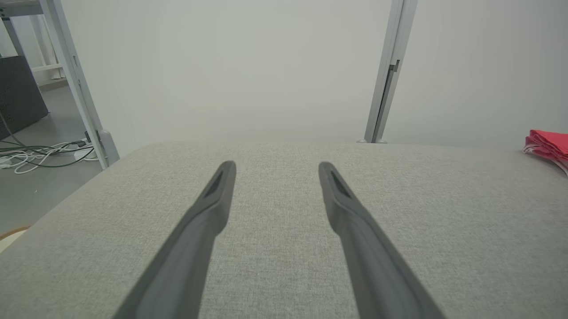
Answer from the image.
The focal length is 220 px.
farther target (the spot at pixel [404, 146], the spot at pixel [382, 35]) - the spot at pixel [382, 35]
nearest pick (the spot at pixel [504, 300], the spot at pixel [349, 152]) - the spot at pixel [504, 300]
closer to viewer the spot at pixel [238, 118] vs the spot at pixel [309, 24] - the spot at pixel [309, 24]
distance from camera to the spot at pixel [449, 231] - 0.240 m
